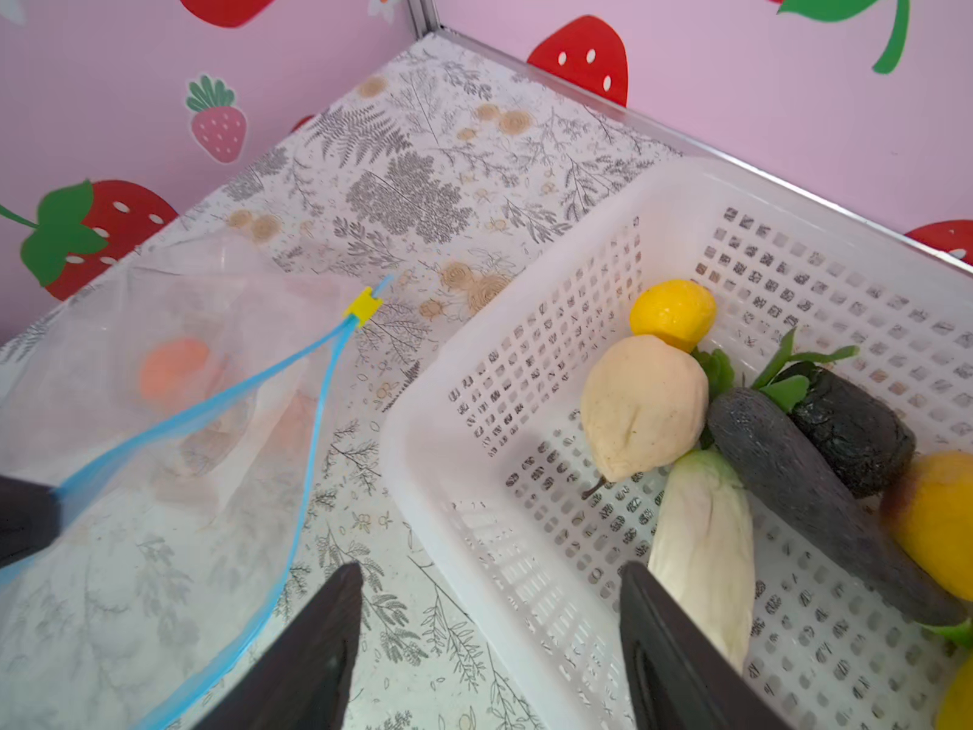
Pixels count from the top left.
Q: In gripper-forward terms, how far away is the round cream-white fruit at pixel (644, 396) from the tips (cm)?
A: About 13.6cm.
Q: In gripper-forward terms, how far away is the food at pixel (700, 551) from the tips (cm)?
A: About 8.7cm.
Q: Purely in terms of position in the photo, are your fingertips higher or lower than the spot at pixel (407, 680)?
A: Higher.
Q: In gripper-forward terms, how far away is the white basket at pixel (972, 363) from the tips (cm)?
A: About 11.7cm.
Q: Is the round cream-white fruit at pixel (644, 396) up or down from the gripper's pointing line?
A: Down.
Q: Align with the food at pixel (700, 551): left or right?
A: Right.
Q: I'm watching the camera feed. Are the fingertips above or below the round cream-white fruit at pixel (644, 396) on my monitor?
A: Below.
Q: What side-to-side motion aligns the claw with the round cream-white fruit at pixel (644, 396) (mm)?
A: Right by 91mm.
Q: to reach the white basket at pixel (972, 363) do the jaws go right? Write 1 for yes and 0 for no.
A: 1
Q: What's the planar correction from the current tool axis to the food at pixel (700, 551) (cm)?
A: Right by 11.4cm and down by 9.7cm.
